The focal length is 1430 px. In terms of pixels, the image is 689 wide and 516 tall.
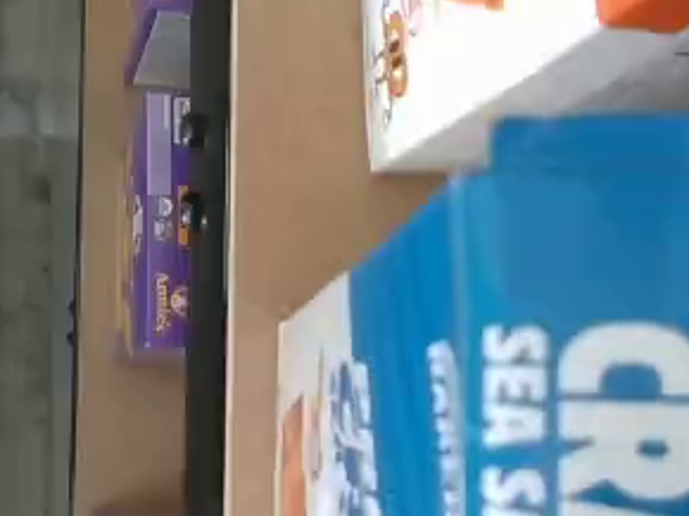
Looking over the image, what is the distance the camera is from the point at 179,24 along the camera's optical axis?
0.806 m

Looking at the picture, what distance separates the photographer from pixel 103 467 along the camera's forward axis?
36.72 inches

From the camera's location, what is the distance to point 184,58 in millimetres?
883

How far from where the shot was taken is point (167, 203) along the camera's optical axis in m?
0.764

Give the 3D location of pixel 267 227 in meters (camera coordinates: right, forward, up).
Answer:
(-0.017, 0.316, 0.007)

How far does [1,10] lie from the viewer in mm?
1025

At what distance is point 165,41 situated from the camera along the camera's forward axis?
838 millimetres

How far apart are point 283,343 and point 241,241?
0.026m

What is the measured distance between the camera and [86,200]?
0.956m

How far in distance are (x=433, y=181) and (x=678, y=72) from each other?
0.370 ft

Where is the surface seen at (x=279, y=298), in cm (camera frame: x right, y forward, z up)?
(-1.4, 31.5, -0.9)

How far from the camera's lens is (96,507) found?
0.931 meters

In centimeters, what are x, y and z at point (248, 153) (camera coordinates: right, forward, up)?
(-2.1, 31.6, 2.3)

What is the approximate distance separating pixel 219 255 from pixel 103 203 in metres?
0.624

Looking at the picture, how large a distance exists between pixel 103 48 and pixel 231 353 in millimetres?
688

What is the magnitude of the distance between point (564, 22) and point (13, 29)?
0.869 m

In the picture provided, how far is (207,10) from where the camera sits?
1.216 feet
